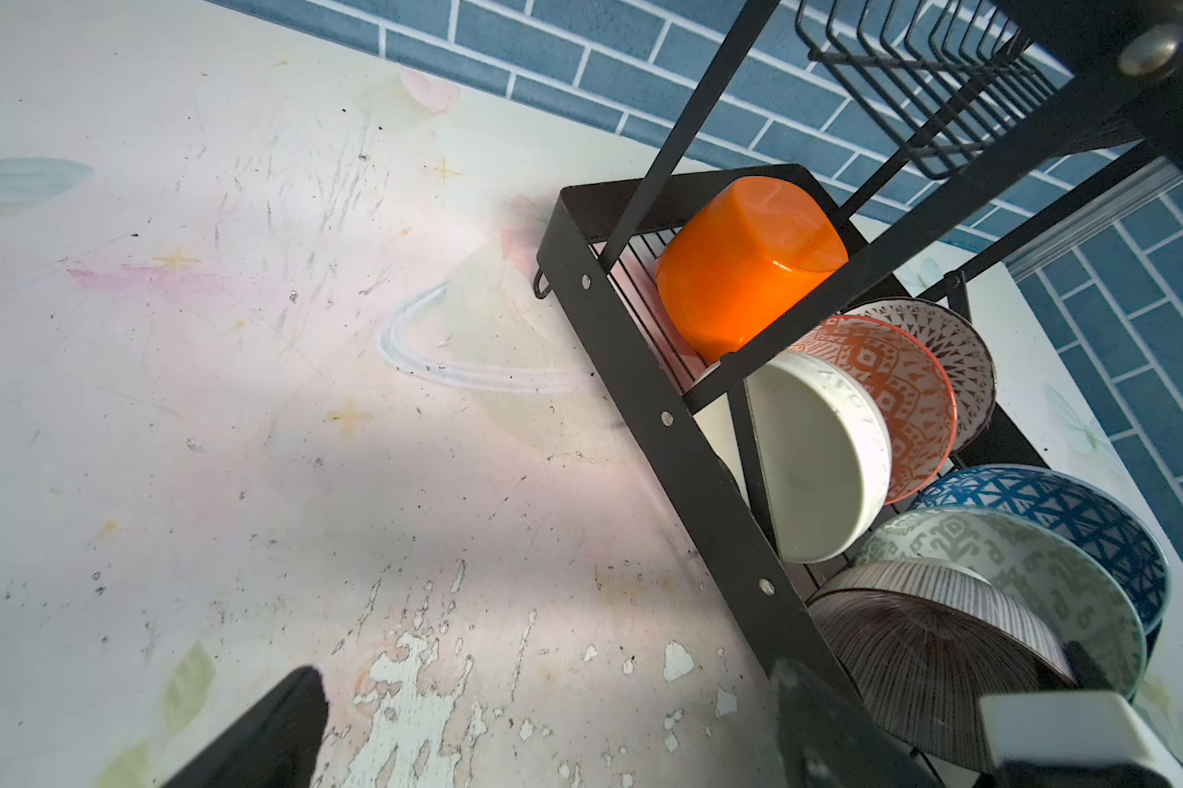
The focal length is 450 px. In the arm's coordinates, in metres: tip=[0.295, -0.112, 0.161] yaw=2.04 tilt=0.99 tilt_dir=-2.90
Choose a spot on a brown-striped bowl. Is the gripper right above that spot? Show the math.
Brown-striped bowl: at (928, 652)
Where the gripper would land: (433, 683)
Error right in the image ≈ 0.250 m
Error up in the image ≈ 0.012 m
Image right, in the arm's axes = (cos(yaw), sin(yaw)) = (cos(2.04), sin(2.04)) = (-0.452, 0.892)
Image up, in the arm's axes = (-sin(yaw), cos(yaw)) = (-0.892, -0.452)
Move = error right · image right + error up · image up = 0.250 · (-0.452, 0.892) + 0.012 · (-0.892, -0.452) = (-0.124, 0.218) m
New position = tip + move = (0.295, -0.112) + (-0.124, 0.218) = (0.171, 0.106) m
Distance to move = √((-0.124)² + 0.218²) = 0.251 m
Lined up (within 0.02 m)? 0.251 ≥ 0.02, so no
